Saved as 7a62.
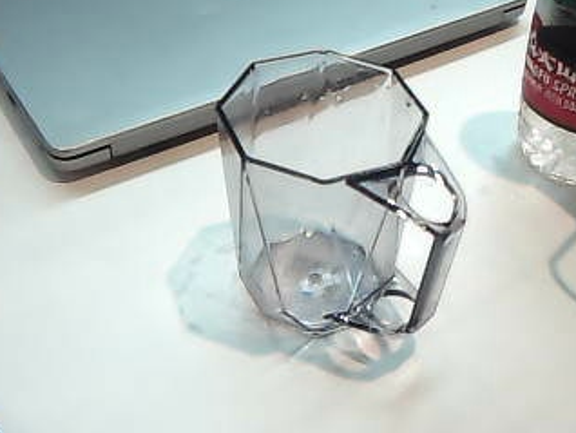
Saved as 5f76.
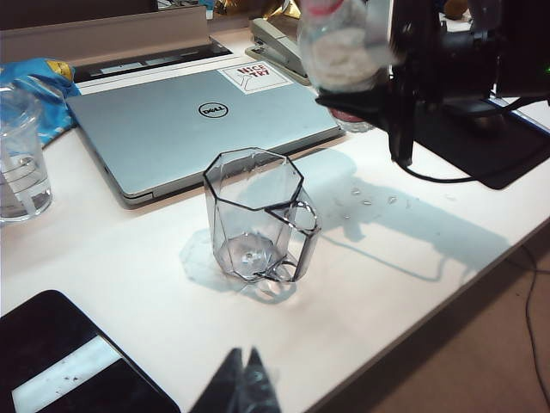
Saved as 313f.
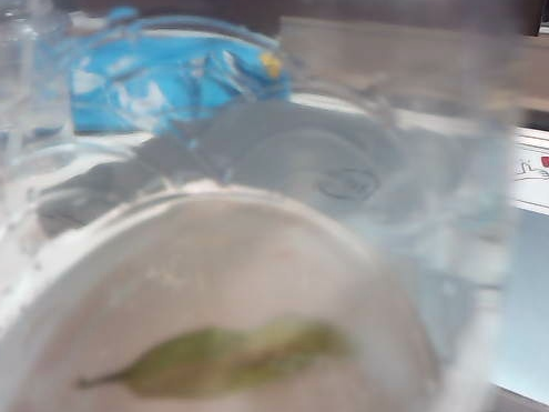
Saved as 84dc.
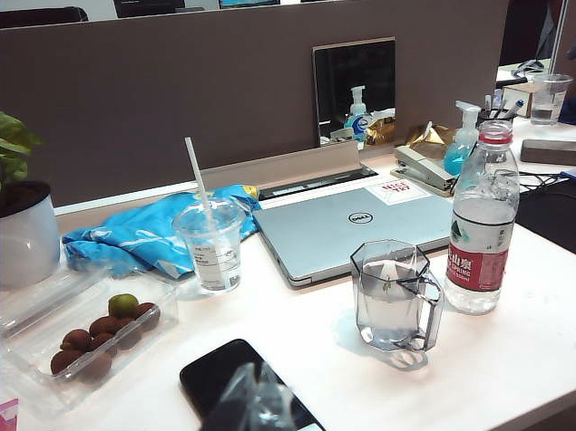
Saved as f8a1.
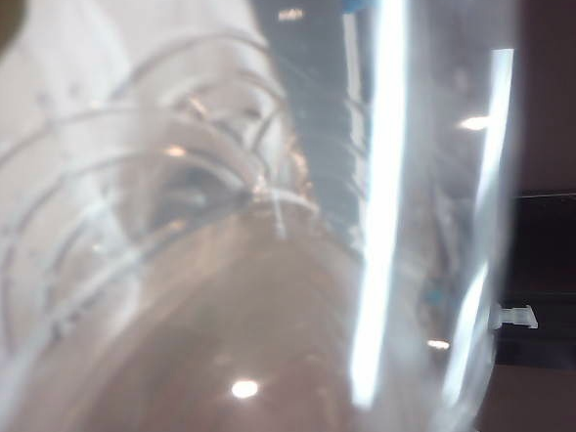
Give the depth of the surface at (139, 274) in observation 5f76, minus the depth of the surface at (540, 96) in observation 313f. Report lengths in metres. -0.122 m.
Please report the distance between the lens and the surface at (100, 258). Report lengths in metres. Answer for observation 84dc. 0.630 m.
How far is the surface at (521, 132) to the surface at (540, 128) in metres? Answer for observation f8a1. 0.018 m.
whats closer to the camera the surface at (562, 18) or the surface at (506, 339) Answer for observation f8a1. The surface at (562, 18).
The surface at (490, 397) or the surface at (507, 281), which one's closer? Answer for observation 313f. The surface at (490, 397).
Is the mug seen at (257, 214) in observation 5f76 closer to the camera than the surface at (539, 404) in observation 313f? Nope.
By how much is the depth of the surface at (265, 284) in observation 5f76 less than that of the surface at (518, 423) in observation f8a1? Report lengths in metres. 0.169 m.
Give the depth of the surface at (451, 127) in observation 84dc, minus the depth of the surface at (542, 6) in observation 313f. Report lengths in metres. 0.581 m.
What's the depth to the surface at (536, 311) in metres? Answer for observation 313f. 0.208 m.
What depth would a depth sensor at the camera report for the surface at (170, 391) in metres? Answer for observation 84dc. 0.433 m.
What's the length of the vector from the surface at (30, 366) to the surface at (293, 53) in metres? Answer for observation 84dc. 0.709 m.
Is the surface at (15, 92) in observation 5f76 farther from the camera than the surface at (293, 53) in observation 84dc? Nope.
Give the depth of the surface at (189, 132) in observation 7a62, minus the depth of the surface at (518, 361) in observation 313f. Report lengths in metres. 0.276 m.
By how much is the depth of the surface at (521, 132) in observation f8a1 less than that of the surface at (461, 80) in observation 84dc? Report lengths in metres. 0.531 m.
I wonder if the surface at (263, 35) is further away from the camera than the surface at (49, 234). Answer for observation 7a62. Yep.
